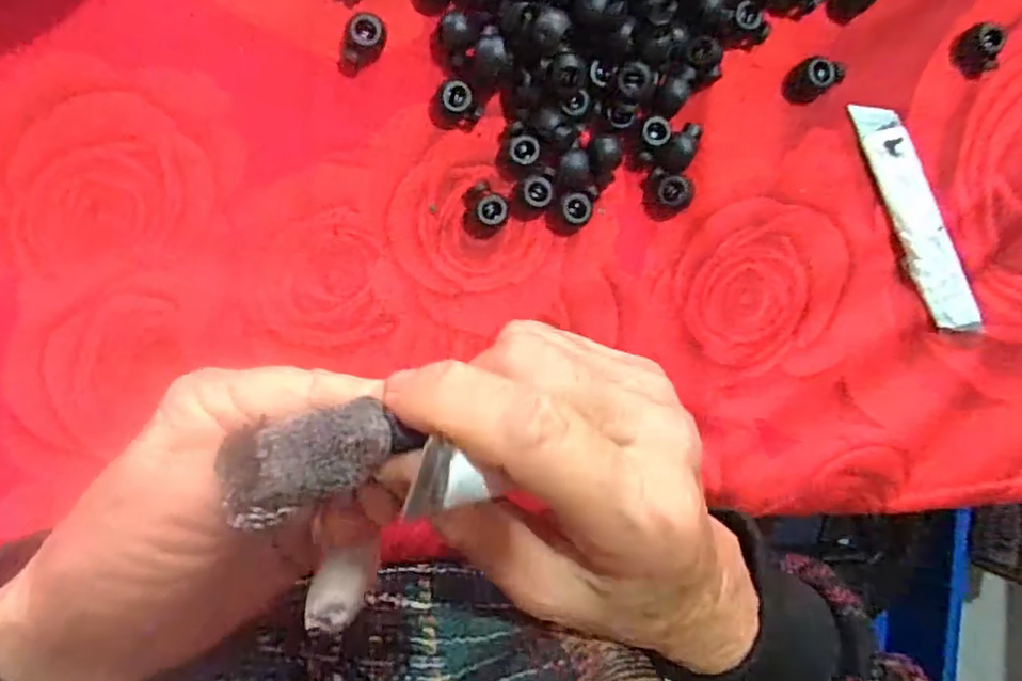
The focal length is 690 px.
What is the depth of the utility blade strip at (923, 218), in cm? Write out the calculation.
Endpoints: (866, 105), (958, 332)
Physical span: about 10.2 cm
Span in the image = sqrt((958 - 866)^2 + (332 - 105)^2) = 245 px
Depth = focal length * physical span / span in the image = 690 * 10.2 / 245 = 28.7 cm
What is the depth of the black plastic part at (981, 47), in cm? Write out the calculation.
Endpoints: (949, 47), (1003, 47)
Physical span: about 2.2 cm
Span in the image = 1003 - 949 = 54 px
Depth = focal length * physical span / span in the image = 690 * 2.2 / 54 = 28.1 cm
